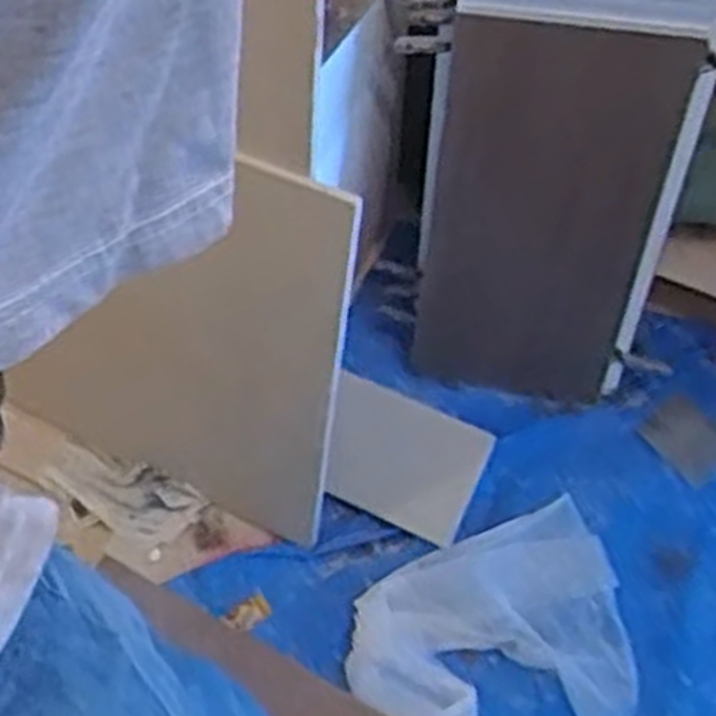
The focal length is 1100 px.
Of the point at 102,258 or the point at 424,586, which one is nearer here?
the point at 102,258

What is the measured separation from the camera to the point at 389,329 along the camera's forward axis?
1989 millimetres

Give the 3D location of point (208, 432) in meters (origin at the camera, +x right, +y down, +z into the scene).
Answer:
(-0.220, 0.110, 1.623)

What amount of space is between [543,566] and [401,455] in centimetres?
28.0

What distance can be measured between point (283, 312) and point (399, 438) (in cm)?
43.7

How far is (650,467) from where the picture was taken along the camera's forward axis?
6.456 ft

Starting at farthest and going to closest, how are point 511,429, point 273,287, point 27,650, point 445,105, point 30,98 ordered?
1. point 511,429
2. point 445,105
3. point 273,287
4. point 27,650
5. point 30,98

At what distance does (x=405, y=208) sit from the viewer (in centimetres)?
188.2

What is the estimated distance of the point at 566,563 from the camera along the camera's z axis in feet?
5.928

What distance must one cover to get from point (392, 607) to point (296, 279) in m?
0.608

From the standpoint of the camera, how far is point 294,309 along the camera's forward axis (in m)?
1.450

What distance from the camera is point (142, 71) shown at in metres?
0.252

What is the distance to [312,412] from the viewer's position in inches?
60.39

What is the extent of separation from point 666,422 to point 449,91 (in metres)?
0.771

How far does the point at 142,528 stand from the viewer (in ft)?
5.944

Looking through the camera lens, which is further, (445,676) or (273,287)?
(445,676)

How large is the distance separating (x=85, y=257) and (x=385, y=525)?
61.44 inches

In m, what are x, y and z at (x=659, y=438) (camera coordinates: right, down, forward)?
(0.526, 0.139, 2.004)

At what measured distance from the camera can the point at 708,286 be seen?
2.061 m

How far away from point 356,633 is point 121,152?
153.9 cm

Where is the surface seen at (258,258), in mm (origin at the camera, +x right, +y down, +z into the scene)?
(-130, -130, 1439)

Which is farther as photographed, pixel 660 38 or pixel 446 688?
pixel 446 688

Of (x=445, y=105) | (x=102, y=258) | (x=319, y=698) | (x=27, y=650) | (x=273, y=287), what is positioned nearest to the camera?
(x=102, y=258)
